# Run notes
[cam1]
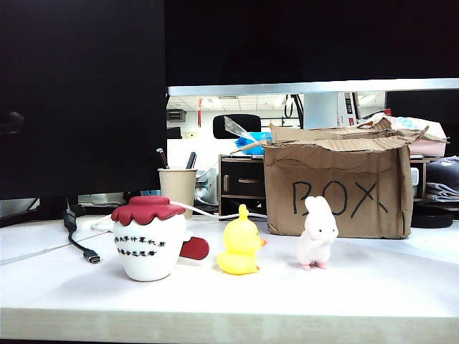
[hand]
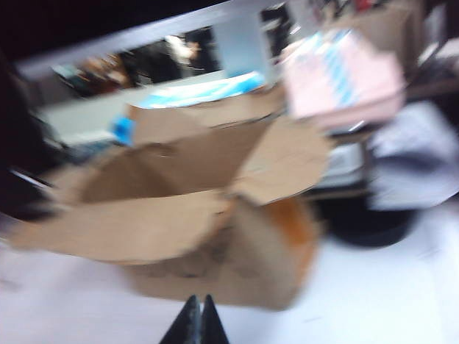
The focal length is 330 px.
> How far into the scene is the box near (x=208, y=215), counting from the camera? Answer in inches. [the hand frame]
around 8.6 inches
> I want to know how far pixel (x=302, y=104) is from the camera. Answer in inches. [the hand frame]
around 12.7 inches
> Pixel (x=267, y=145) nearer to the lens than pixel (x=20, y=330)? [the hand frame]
yes
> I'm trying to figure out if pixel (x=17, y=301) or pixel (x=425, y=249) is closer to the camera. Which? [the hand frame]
pixel (x=425, y=249)
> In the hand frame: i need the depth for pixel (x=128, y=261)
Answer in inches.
around 9.1 inches
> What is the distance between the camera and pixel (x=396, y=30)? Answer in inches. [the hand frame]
around 18.3 inches
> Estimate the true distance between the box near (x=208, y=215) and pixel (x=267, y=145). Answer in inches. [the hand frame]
around 3.3 inches
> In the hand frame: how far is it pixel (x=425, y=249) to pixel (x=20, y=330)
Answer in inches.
around 17.3 inches
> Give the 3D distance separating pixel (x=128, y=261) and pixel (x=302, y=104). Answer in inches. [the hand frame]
around 8.3 inches
